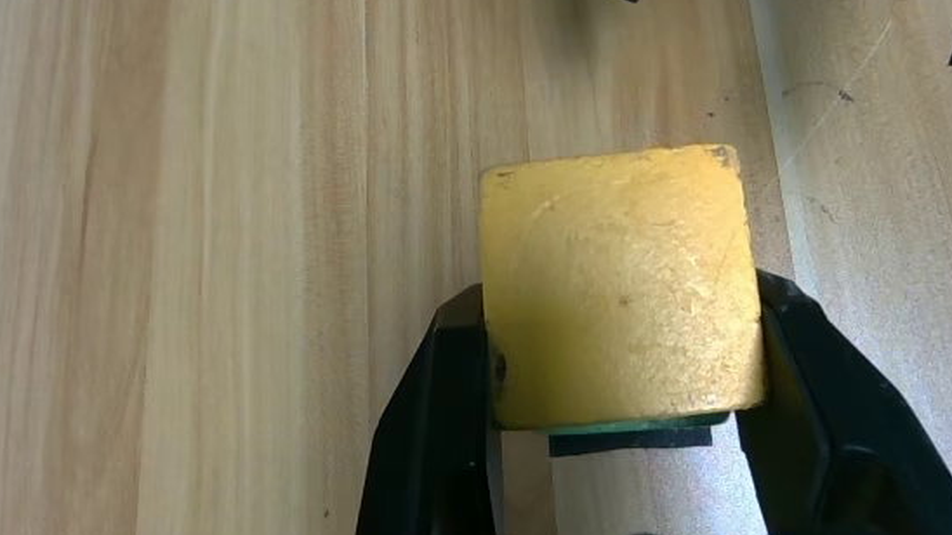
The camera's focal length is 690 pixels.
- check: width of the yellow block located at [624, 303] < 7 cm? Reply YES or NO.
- YES
